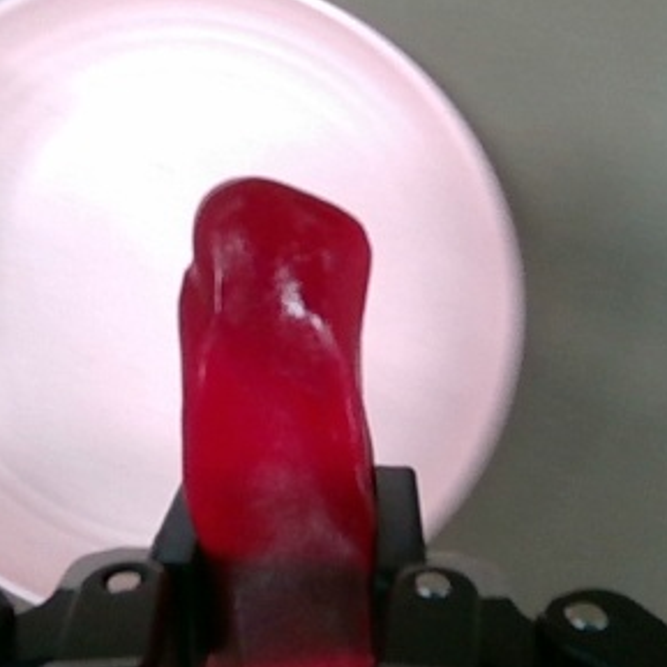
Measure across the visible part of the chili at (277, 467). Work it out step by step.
True span ≈ 2.7 cm
Edges: (183, 467), (372, 467)
Span in the image = 372 - 183 = 189 px
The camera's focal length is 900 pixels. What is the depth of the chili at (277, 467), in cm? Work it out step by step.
Depth = focal length · true span / span in the image = 900 · 2.7 / 189 = 12.9 cm
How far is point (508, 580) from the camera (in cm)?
29.6
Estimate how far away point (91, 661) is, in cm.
9.5
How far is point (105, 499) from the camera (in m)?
0.28
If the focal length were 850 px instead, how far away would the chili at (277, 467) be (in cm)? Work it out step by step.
Depth = focal length · true span / span in the image = 850 · 2.7 / 189 = 12.1 cm
